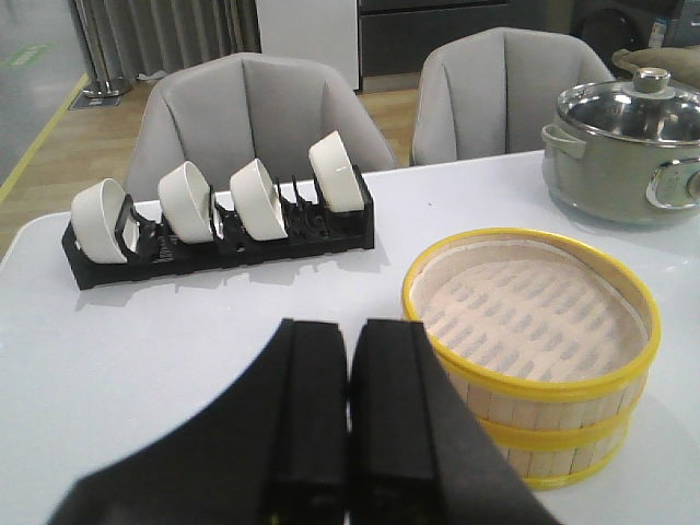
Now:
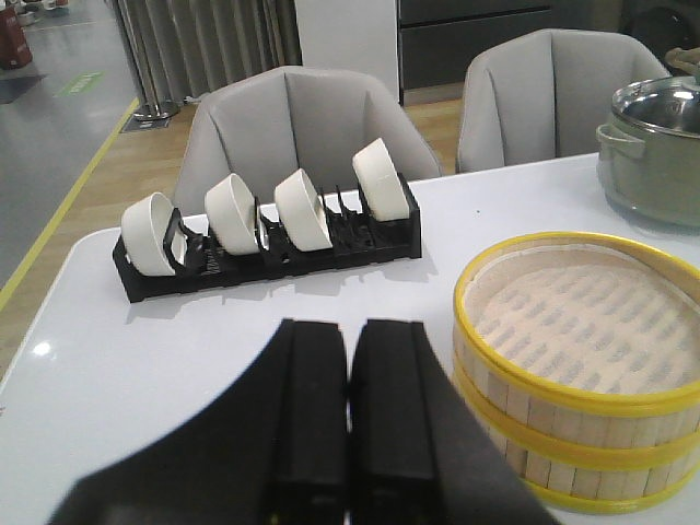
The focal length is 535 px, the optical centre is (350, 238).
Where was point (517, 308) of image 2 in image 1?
[461, 300]
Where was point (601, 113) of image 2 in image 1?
[548, 111]
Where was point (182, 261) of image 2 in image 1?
[134, 249]
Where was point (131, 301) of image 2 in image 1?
[81, 288]
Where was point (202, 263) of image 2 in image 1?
[155, 250]
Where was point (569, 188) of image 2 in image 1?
[516, 184]
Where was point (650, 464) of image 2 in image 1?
[575, 445]
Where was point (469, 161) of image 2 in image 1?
[423, 153]
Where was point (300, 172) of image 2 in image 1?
[256, 162]
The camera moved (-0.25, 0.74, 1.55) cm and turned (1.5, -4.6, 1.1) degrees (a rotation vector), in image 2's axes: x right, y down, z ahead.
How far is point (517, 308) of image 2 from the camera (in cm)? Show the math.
In image 1: (461, 300)
Lens distortion: small
Without the rotation = (461, 300) rotated by (-1.5, 4.6, -1.1) degrees = (508, 313)
Disparity in x = 508 − 517 = -9 px, too small to triangulate
Estimated depth ≈ 50.4 cm
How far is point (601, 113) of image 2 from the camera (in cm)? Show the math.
In image 1: (548, 111)
Lens distortion: small
Without the rotation = (548, 111) rotated by (-1.5, 4.6, -1.1) degrees = (595, 117)
Disparity in x = 595 − 601 = -6 px, too small to triangulate
Estimated depth ≈ 108.8 cm
